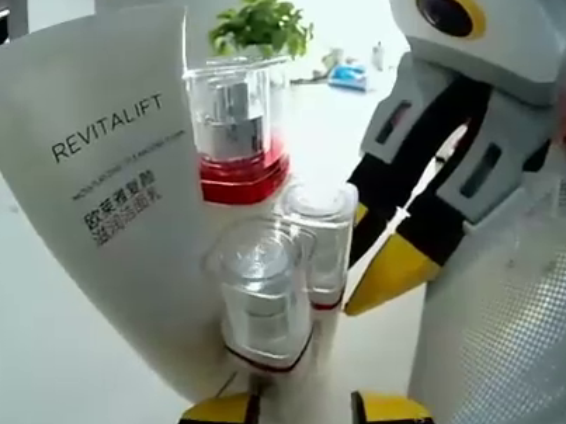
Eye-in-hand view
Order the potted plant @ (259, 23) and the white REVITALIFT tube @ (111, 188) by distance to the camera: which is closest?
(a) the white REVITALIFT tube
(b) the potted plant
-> (a) the white REVITALIFT tube
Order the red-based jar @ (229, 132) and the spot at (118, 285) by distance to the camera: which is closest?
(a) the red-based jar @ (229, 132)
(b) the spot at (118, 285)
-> (b) the spot at (118, 285)
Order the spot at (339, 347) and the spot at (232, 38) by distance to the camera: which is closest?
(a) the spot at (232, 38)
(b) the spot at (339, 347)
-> (b) the spot at (339, 347)
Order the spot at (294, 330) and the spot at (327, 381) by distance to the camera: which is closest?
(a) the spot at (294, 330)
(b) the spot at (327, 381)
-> (a) the spot at (294, 330)
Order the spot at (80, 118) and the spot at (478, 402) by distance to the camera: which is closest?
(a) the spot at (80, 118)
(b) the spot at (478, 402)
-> (a) the spot at (80, 118)
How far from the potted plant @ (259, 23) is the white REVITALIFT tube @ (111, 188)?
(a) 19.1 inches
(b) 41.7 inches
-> (b) 41.7 inches
